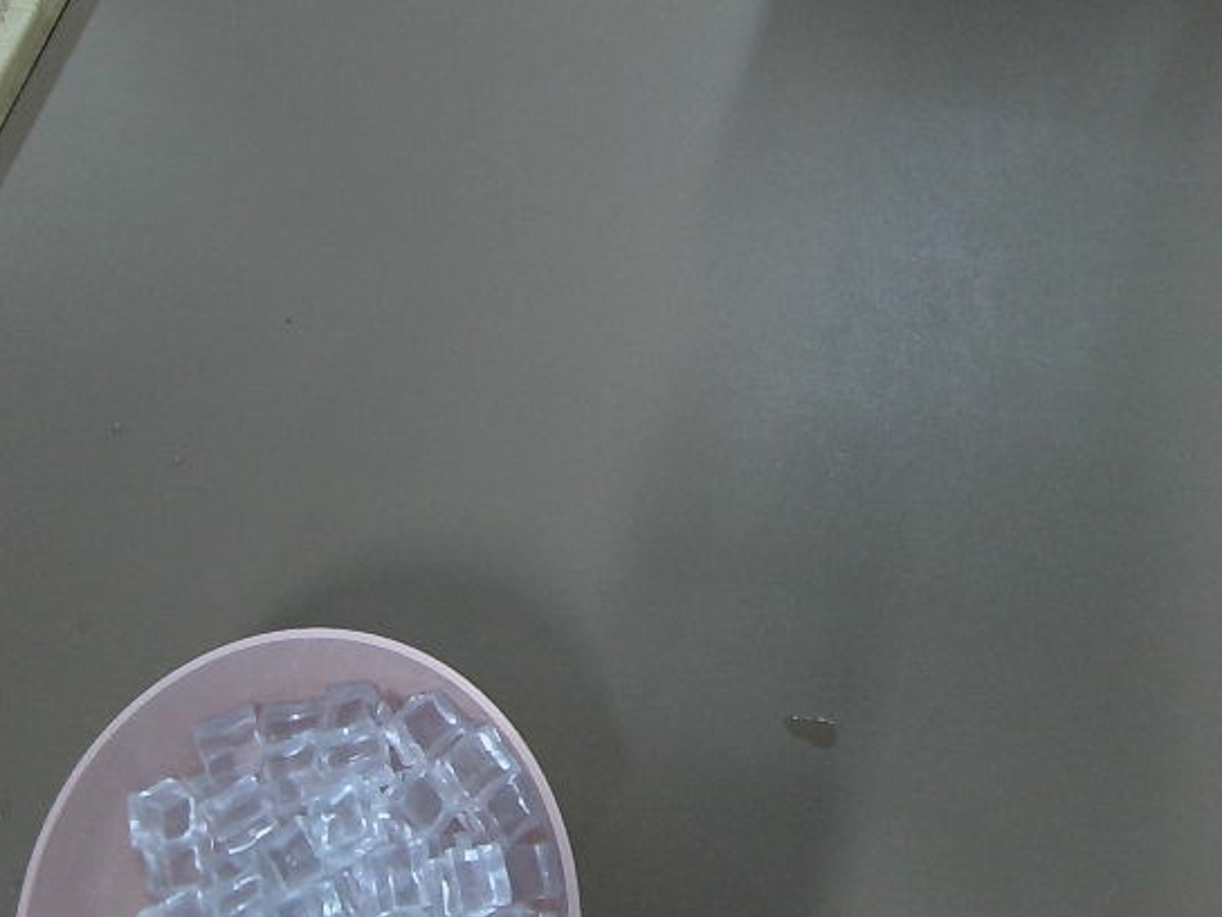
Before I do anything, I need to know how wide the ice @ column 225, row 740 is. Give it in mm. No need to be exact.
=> 23
